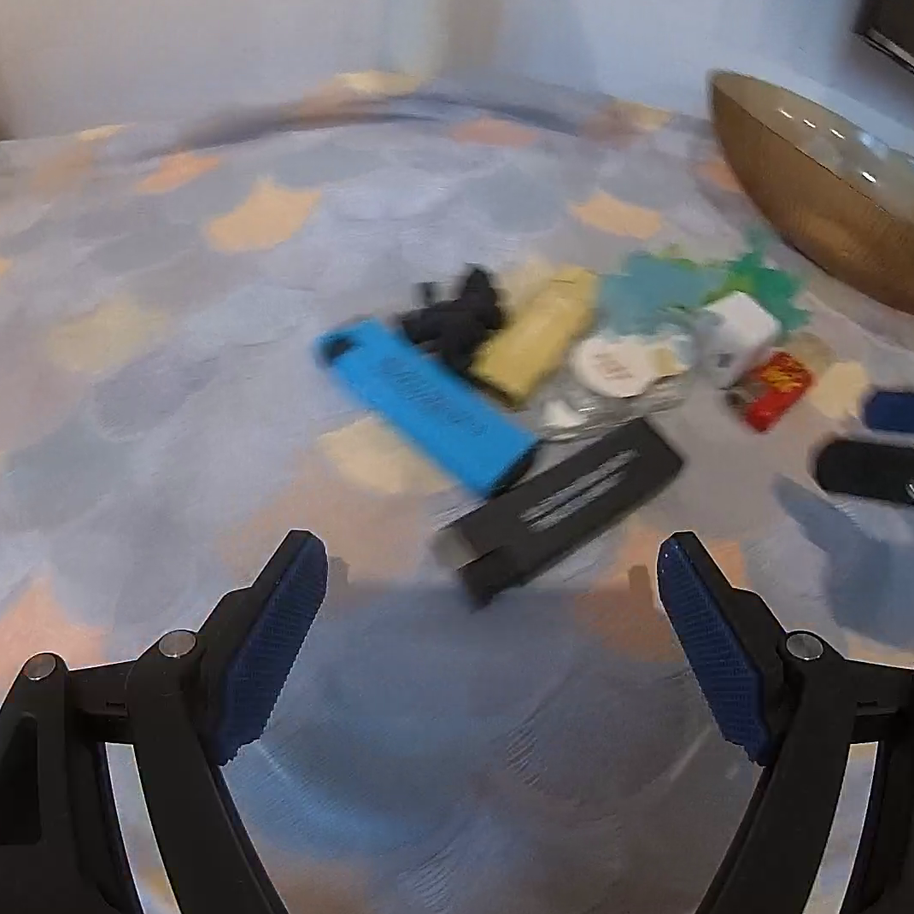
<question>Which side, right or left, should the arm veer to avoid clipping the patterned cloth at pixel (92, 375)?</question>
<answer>right</answer>
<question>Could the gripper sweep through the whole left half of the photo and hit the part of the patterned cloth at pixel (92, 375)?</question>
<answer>yes</answer>
